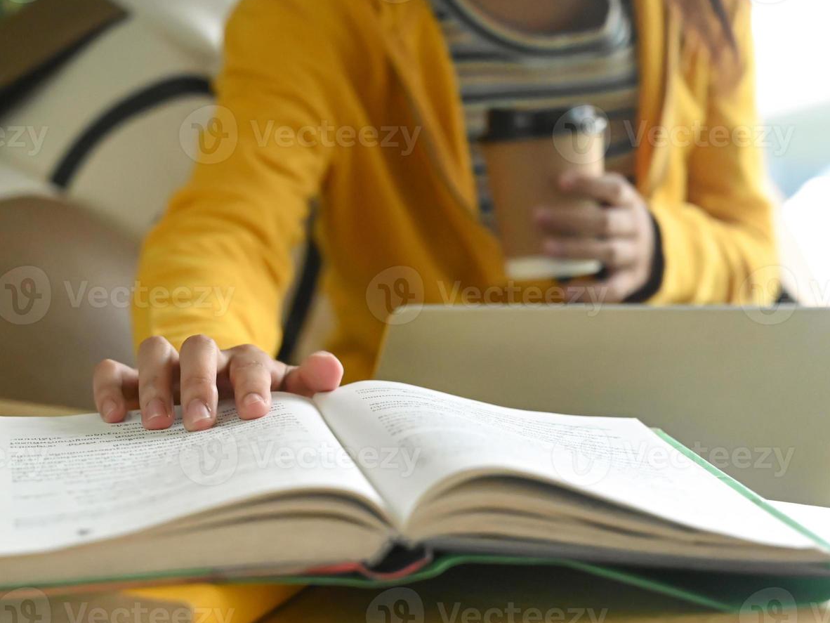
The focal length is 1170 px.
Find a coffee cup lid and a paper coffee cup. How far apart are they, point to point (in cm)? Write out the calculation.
Coffee cup lid: pixel (543, 122), depth ≈ 87.2 cm
Paper coffee cup: pixel (536, 180), depth ≈ 88.8 cm
Offset in the image plane ≈ 4.1 cm
Depth offset = 88.8 − 87.2 = 1.6 cm
Straight-line distance = √(offset in the image plane² + depth offset²) = √(4.1² + 1.6²) = 4.4 cm
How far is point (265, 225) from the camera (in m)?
1.023
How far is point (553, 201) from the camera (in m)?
0.900
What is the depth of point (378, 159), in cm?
115.0
